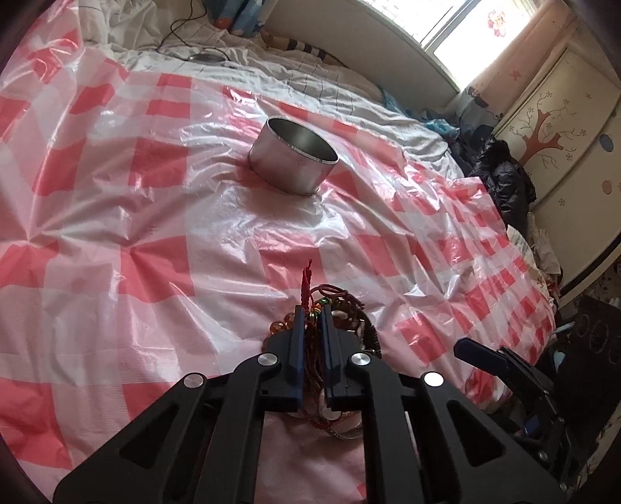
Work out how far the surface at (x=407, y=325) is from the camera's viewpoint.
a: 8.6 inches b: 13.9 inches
a: 8.6 inches
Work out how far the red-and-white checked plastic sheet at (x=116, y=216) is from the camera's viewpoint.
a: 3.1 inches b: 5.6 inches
b: 5.6 inches
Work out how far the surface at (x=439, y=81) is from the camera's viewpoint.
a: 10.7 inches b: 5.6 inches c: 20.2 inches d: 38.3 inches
d: 38.3 inches
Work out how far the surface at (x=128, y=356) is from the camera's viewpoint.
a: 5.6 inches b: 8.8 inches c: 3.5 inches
c: 3.5 inches
